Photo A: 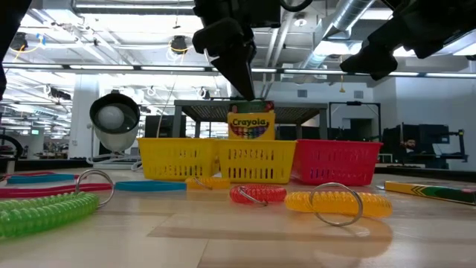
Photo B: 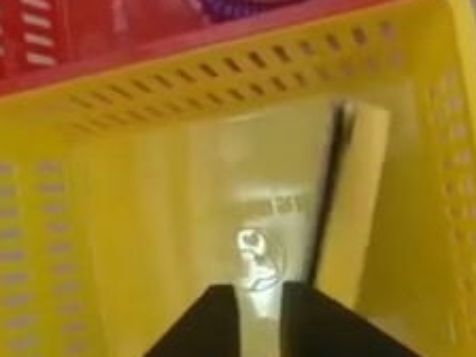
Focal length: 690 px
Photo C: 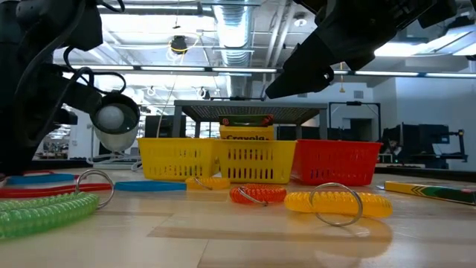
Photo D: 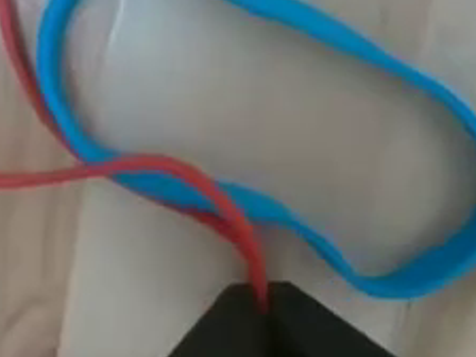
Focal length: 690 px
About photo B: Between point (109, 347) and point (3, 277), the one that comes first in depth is point (3, 277).
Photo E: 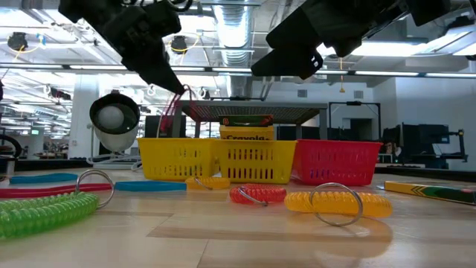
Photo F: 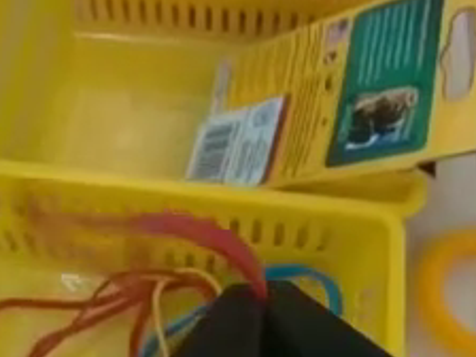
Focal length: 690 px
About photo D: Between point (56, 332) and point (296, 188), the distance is 2 in.
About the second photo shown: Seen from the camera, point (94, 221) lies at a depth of 10 in.
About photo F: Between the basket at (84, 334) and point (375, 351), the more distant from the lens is the basket at (84, 334).
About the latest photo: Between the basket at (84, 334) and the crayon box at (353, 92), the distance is 5 in.
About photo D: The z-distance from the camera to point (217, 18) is 4 in.
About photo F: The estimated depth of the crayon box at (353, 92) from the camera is 9 in.
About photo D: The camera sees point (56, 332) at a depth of 4 in.
